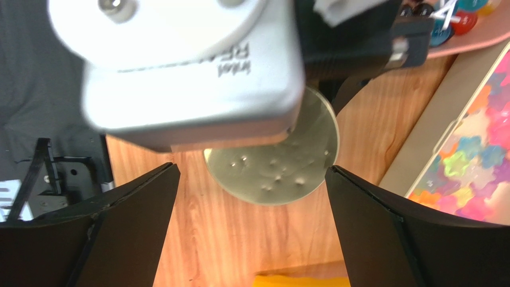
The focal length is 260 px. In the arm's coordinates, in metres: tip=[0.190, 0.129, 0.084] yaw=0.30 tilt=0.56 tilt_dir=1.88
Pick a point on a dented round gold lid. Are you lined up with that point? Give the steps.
Dented round gold lid: at (269, 174)
Spot straight below the gripper: (251, 167)
Error right in the image ≈ 0.011 m
Error up in the image ≈ -0.005 m
Image right, in the arm's axes = (cos(yaw), sin(yaw)) = (cos(0.30), sin(0.30)) = (0.955, 0.296)
Image up, in the arm's axes = (-sin(yaw), cos(yaw)) = (-0.296, 0.955)
Move = error right · image right + error up · image up = 0.011 · (0.955, 0.296) + (-0.005) · (-0.296, 0.955) = (0.012, -0.002) m
Goal = tip + move = (0.190, 0.129) + (0.012, -0.002) = (0.202, 0.127) m
Distance to move = √(0.012² + (-0.002)²) = 0.012 m
Lined up (within 0.02 m)? 0.012 < 0.02, so yes
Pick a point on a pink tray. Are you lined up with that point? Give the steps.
Pink tray: at (489, 33)
Spot straight below the gripper: (251, 167)
Error right in the image ≈ 0.151 m
Error up in the image ≈ 0.076 m
Image right, in the arm's axes = (cos(yaw), sin(yaw)) = (cos(0.30), sin(0.30)) = (0.955, 0.296)
Image up, in the arm's axes = (-sin(yaw), cos(yaw)) = (-0.296, 0.955)
Move = error right · image right + error up · image up = 0.151 · (0.955, 0.296) + 0.076 · (-0.296, 0.955) = (0.122, 0.117) m
Goal = tip + move = (0.190, 0.129) + (0.122, 0.117) = (0.312, 0.246) m
Distance to move = √(0.122² + 0.117²) = 0.169 m
Lined up (within 0.02 m)? 0.169 ≥ 0.02, so no
